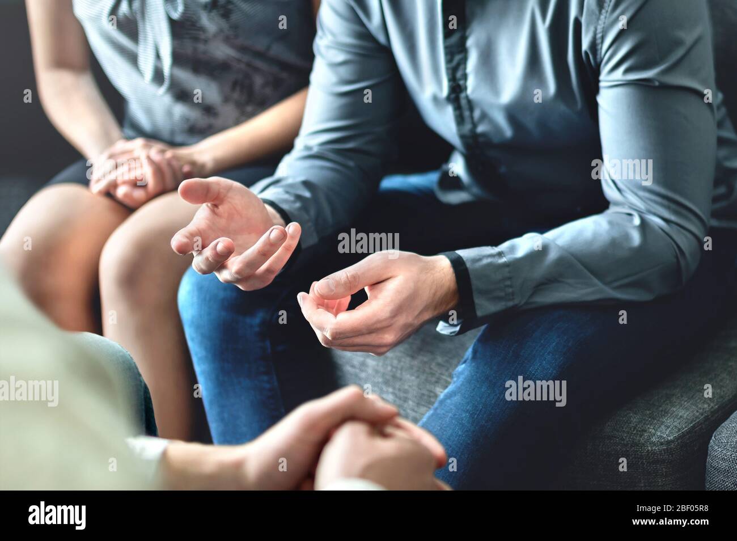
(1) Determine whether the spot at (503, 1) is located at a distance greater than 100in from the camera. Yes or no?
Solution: No
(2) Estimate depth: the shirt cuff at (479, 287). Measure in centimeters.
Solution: 116.2cm
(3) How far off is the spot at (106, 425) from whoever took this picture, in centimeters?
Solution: 87.2cm
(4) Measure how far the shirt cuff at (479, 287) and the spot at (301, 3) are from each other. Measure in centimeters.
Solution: 58.4cm
